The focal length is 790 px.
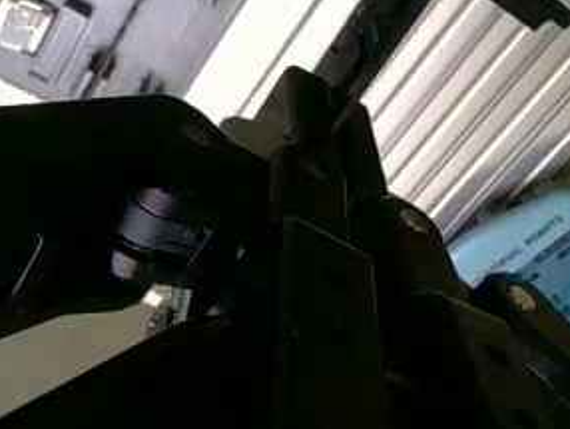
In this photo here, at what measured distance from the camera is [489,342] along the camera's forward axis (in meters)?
0.094

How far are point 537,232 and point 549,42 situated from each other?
0.128m

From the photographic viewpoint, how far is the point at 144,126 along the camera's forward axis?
0.347ft

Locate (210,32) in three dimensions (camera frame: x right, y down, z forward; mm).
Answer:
(-47, -114, 487)

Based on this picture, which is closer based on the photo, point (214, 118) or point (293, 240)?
point (293, 240)

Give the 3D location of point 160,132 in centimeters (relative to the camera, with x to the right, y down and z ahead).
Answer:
(-1.7, -1.1, 10.7)

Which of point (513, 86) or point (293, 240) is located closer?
point (293, 240)

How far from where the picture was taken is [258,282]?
9.5 cm

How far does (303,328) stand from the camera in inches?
3.25

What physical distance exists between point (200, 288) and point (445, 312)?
0.109 feet

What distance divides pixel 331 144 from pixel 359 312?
0.048 metres

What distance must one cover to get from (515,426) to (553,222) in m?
0.479

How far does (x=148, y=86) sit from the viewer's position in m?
0.505

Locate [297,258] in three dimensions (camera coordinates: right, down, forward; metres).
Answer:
(0.002, 0.005, 0.093)

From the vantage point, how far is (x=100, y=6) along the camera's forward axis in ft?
1.563

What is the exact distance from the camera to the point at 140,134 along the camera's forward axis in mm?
104

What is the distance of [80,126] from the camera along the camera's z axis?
0.325 feet

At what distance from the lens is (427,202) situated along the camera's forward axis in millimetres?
569

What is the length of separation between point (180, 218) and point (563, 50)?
0.457 meters

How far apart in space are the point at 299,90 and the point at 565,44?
40.8 cm
